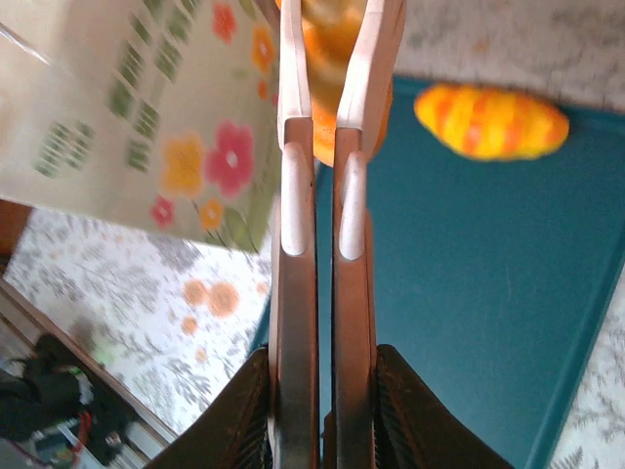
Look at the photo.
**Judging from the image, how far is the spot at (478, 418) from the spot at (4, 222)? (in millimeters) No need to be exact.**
740

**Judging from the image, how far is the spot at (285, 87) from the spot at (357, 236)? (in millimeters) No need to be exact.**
43

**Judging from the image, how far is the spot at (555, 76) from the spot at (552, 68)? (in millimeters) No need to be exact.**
8

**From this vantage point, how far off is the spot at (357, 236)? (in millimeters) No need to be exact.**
81

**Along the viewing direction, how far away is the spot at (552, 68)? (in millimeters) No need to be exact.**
336

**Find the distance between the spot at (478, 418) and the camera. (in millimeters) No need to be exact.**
312

